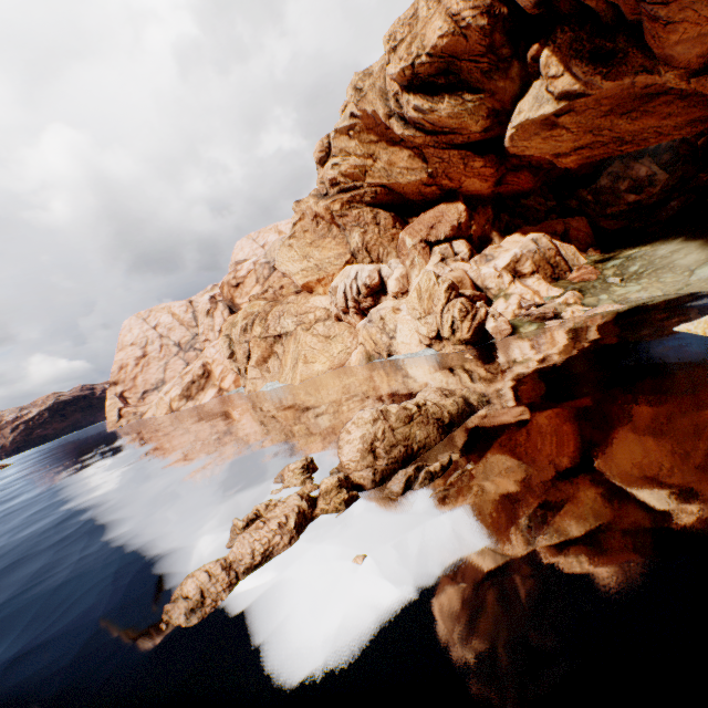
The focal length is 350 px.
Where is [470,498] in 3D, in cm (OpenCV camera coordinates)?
(389, 481, 1180)

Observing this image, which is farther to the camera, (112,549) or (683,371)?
(112,549)

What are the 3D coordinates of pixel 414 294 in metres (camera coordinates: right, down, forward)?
(6.20, -6.09, 36.41)

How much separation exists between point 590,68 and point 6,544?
51.6 m

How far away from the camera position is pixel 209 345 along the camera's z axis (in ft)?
261

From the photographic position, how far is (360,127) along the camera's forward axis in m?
44.0

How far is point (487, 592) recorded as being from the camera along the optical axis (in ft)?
27.0

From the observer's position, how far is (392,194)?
5078 cm

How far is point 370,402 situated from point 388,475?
13097 mm

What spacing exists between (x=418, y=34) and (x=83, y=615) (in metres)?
43.4

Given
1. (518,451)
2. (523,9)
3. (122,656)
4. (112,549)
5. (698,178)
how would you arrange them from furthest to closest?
(698,178)
(523,9)
(112,549)
(518,451)
(122,656)

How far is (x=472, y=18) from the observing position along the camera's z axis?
26.4 meters

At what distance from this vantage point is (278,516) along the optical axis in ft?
45.5

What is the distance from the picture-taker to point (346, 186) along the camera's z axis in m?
50.9

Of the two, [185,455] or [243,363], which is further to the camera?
[243,363]

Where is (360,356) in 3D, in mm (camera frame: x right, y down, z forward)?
(846, 385, 49250)

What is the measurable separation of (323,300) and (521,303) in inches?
1407

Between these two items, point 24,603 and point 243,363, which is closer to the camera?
point 24,603

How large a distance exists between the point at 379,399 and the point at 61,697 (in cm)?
2126

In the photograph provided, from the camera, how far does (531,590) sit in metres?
7.92

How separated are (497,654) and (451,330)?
28533 millimetres

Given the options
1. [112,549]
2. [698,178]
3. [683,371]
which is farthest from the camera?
[698,178]

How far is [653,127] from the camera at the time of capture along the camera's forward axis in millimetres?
28672
